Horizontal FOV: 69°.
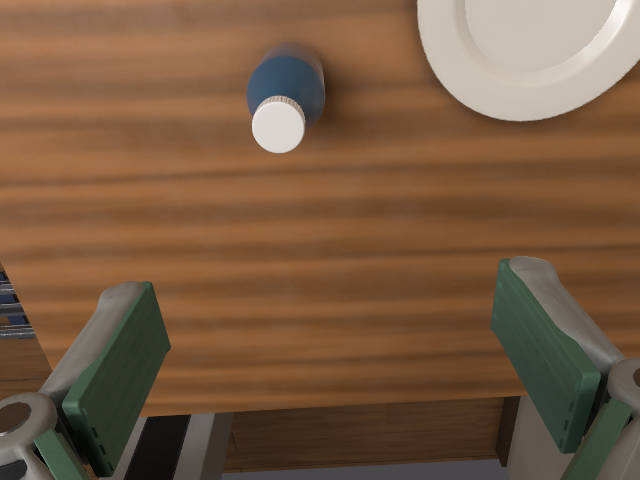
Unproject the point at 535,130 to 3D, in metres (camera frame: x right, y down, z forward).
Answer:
(0.216, -0.110, 0.463)

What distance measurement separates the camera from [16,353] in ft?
6.022

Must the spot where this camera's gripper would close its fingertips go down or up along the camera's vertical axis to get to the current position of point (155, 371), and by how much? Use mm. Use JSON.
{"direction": "down", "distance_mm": 18}

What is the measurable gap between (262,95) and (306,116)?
1.28 inches

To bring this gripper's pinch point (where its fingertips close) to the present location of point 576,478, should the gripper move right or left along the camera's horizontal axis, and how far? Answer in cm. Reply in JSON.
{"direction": "right", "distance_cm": 3.8}

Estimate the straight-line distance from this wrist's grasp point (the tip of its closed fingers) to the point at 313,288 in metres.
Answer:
0.421

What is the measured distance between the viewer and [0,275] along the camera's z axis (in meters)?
1.641

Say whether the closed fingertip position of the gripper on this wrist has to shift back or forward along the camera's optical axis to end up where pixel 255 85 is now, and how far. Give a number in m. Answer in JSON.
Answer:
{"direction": "forward", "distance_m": 0.191}

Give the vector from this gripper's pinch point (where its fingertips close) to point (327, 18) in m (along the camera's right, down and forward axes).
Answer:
(0.005, -0.215, 0.276)

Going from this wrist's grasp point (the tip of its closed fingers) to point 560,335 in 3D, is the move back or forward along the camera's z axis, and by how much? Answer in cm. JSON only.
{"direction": "back", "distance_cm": 3.6}

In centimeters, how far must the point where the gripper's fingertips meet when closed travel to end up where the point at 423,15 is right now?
34.8

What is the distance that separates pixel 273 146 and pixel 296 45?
0.157 meters

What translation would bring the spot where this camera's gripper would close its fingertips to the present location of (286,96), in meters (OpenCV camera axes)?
(-0.023, -0.107, 0.151)

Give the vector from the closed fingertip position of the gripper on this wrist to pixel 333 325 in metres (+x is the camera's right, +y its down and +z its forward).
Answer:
(0.015, 0.089, 0.446)

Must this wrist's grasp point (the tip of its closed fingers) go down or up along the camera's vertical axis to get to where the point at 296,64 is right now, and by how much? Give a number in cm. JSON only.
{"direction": "up", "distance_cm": 14.3}

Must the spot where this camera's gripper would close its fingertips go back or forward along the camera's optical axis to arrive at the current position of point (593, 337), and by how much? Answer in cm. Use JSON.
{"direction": "back", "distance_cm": 3.8}

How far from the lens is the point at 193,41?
1.376 feet

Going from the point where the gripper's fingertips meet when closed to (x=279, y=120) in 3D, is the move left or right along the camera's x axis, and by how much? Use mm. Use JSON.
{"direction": "left", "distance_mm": 26}

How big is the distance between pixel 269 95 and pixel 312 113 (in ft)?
0.125

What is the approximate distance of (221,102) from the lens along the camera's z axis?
0.446 meters
